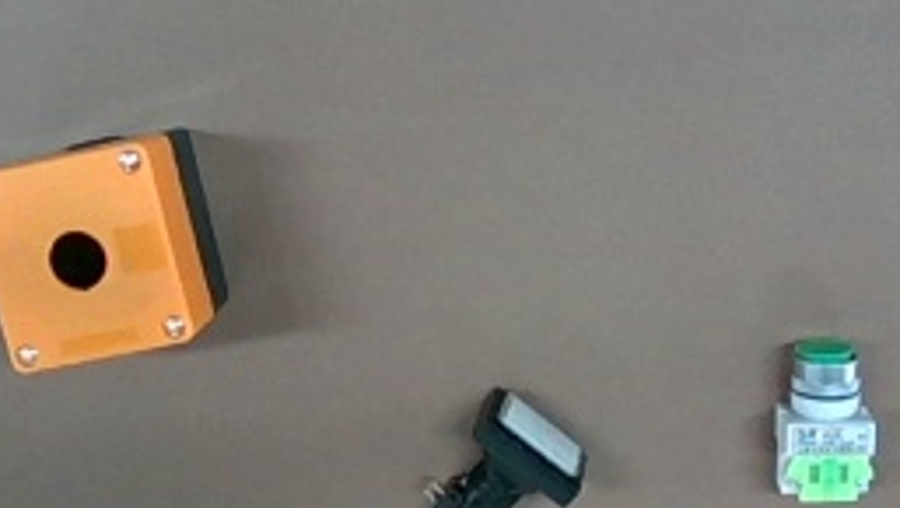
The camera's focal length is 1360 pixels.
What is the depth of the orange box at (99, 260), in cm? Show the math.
Real size ~ 7.7 cm
Opposite edges: (73, 151), (121, 352)
Apparent size = sqrt((121 - 73)**2 + (352 - 151)**2) = 207 px
Distance from the camera = focal length * real size / apparent size = 1360 * 7.7 / 207 = 50.6 cm
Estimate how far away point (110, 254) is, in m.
0.502
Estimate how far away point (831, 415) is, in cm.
55.9
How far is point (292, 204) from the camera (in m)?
0.564
